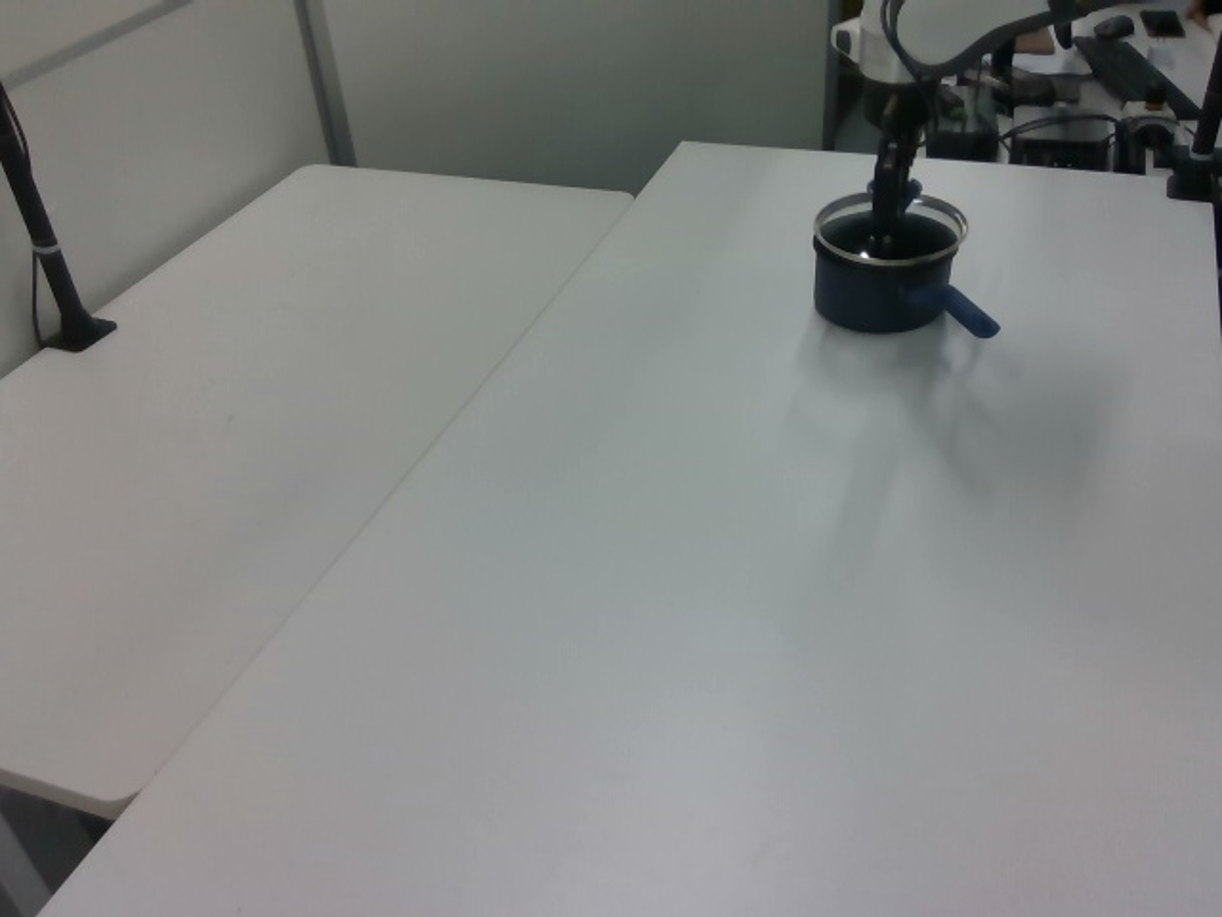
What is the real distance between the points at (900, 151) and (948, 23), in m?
0.23
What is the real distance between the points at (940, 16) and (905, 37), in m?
0.04
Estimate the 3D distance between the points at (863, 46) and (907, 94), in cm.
6.6
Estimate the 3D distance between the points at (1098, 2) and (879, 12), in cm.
24.7
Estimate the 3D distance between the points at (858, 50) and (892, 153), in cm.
11.1
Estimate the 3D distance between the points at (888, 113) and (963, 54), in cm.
18.5
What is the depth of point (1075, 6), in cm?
95.8
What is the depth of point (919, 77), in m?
1.17
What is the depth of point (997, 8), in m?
0.99
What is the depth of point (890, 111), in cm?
120.8
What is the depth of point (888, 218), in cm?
129.3
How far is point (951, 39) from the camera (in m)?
1.02
